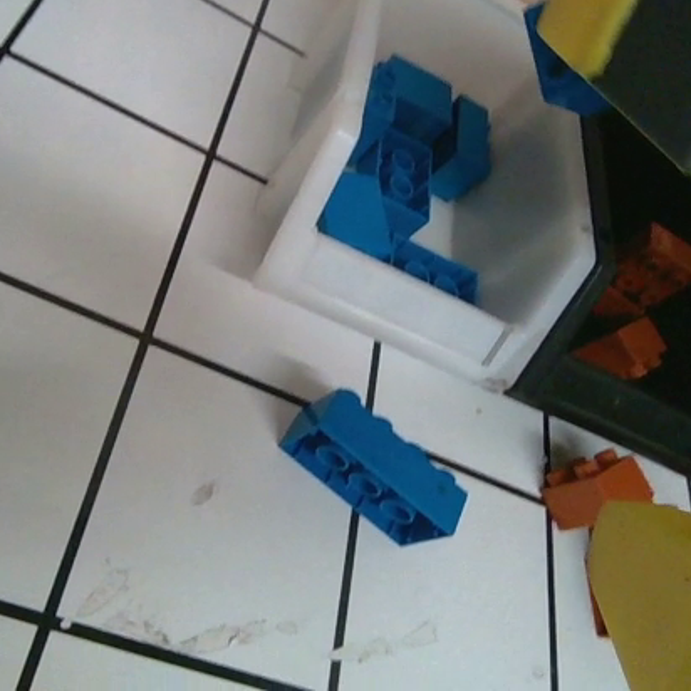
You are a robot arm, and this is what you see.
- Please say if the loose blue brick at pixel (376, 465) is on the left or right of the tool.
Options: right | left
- right
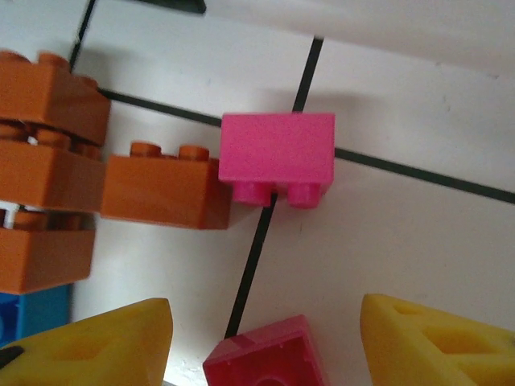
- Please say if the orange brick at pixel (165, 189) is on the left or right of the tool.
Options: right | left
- left
